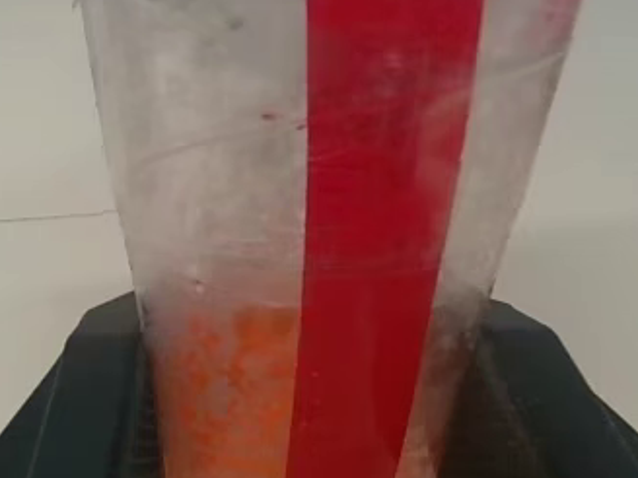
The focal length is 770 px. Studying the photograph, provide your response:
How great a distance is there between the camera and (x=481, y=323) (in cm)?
7.7

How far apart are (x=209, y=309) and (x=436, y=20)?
0.031m

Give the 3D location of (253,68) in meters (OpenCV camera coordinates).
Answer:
(-0.005, -0.013, 0.059)

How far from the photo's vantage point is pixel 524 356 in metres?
0.075

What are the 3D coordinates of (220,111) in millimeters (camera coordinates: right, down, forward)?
(-8, -10, 61)

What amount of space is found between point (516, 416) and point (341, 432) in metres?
0.016

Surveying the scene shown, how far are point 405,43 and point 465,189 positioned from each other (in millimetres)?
14

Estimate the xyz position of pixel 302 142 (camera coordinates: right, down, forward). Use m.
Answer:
(-0.001, -0.008, 0.061)

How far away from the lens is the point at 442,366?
74mm

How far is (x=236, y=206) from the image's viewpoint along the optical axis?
63 mm

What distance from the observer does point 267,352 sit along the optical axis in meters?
0.069

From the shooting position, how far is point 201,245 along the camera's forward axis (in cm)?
6.6

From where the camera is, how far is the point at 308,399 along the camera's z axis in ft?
0.235

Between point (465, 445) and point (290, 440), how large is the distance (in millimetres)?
17

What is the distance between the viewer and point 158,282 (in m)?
0.070

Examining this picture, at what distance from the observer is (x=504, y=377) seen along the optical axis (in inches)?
2.81
